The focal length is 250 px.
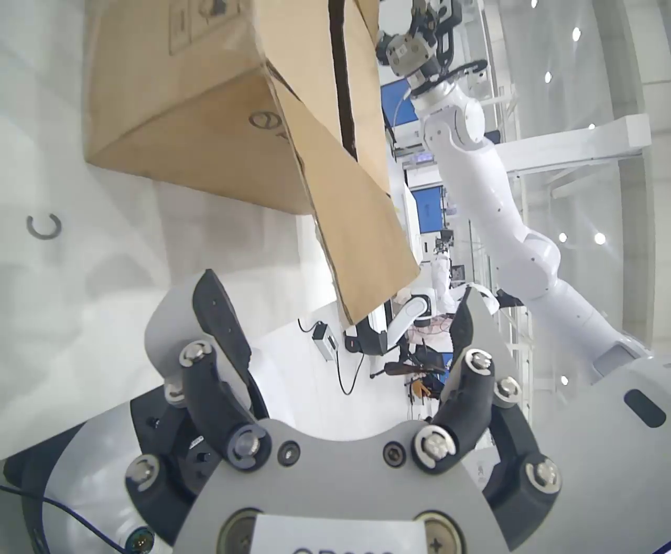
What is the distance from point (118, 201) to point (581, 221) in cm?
775.7

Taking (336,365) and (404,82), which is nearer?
(336,365)

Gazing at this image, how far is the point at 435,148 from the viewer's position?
46.3 centimetres

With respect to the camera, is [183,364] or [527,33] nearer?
[183,364]

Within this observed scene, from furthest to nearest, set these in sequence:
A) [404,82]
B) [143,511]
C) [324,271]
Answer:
1. [404,82]
2. [324,271]
3. [143,511]

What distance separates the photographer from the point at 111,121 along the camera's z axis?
0.145m

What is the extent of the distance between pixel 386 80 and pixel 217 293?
4.674 metres

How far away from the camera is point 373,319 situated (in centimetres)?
201.4

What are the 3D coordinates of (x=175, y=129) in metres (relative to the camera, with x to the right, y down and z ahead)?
(-0.100, -0.089, 0.144)

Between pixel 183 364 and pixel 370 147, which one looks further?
pixel 370 147

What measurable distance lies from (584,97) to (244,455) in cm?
778.7

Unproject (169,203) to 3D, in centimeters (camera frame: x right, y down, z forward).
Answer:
(-16.2, -6.9, 22.8)

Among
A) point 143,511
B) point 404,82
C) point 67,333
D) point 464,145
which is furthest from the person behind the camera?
point 404,82

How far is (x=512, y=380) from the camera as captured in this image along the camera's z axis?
7.6cm

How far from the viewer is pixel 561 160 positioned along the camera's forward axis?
5.240 m

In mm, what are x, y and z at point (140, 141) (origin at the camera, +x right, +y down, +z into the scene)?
(-129, -86, 151)

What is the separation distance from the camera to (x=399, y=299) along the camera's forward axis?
2626 millimetres

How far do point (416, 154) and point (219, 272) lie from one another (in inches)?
302.09

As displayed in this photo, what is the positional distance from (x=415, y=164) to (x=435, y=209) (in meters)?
1.440

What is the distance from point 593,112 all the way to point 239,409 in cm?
772.9

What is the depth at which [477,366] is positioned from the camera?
7.8cm

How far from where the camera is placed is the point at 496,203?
469 mm

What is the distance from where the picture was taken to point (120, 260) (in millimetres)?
185
